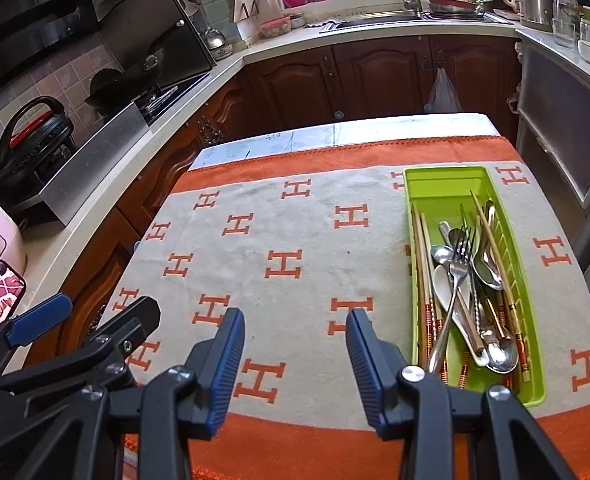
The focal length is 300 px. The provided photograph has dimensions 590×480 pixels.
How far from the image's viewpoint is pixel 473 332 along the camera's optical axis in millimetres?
224

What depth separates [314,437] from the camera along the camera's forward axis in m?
0.231

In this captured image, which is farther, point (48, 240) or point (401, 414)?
point (48, 240)

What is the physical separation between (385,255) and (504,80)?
105.8 centimetres

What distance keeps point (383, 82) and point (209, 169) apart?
78.1 centimetres

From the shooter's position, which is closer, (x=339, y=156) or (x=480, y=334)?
(x=480, y=334)

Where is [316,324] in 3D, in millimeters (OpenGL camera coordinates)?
(23, -90, -313)

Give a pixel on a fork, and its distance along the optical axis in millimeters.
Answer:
[454, 288], 270 millimeters

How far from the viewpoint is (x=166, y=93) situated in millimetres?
886

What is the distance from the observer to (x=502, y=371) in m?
0.191

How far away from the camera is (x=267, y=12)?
118.2cm

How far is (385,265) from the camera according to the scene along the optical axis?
33.7 cm

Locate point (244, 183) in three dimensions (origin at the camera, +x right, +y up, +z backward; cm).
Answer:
(-9.2, 10.3, -53.6)

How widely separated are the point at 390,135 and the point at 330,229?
25.8 cm

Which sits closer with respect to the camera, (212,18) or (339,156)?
(339,156)

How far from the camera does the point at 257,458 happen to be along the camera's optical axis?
0.746 feet

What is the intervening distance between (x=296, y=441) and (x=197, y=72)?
1.201m

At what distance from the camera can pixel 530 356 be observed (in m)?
0.187

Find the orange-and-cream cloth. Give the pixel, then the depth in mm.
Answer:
(284, 224), 432 mm
